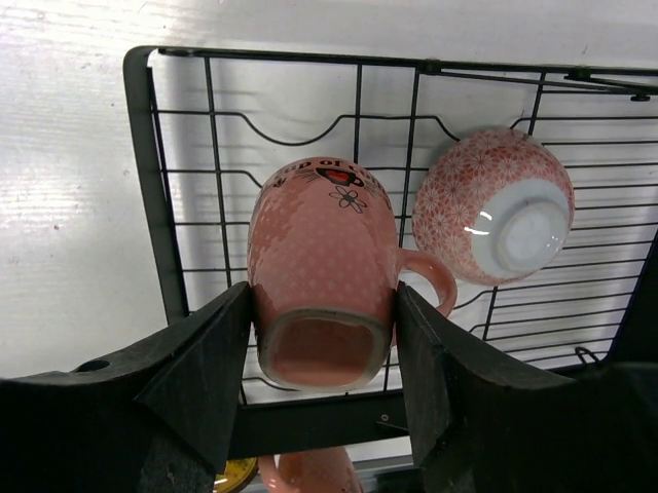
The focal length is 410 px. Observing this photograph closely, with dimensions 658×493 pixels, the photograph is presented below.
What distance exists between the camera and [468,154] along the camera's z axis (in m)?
0.264

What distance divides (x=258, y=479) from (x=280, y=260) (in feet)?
1.246

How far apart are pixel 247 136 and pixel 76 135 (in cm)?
10.8

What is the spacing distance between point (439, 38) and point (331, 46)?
7.3 cm

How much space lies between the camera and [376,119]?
0.265 m

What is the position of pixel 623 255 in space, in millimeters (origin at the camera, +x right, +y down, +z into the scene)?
(258, 10, 360)

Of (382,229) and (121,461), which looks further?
(382,229)

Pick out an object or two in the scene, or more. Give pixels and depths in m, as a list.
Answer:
- tray [155,185]: 0.241 m
- pink bowl [494,205]: 0.248 m

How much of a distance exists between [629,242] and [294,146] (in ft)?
1.011

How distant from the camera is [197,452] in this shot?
9.1cm

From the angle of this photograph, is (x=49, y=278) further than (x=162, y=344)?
Yes

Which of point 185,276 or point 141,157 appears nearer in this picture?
point 141,157

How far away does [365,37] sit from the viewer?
25.8 centimetres

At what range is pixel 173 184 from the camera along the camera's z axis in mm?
267

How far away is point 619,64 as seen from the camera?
0.296 m

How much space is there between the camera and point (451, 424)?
0.073 meters

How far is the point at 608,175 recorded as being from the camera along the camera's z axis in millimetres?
321

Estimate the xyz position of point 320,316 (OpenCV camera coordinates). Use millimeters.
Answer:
(-5, 23, 130)
